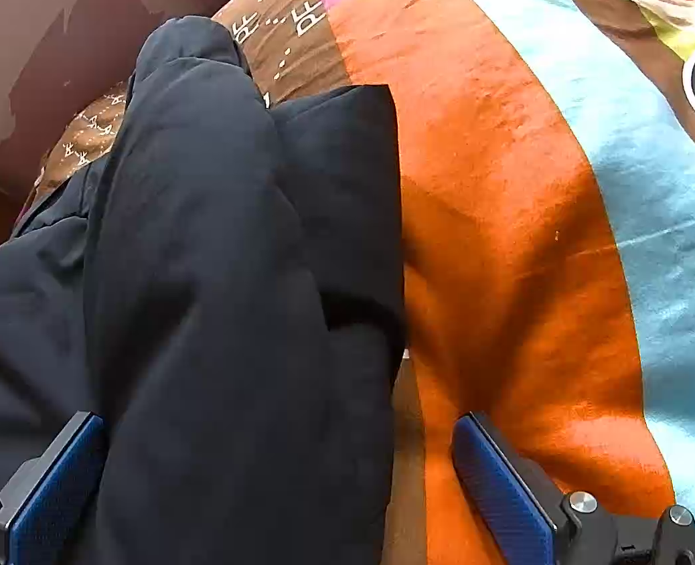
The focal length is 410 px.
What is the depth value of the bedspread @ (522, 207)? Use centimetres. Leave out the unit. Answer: 9.8
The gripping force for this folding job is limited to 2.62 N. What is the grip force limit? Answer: 2.62 N
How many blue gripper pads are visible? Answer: There are two blue gripper pads in view.
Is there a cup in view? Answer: No, there is no cup in view.
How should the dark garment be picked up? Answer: Pinch a raised fold of the dark fabric firmly and lift slowly, without catching the cloth underneath.
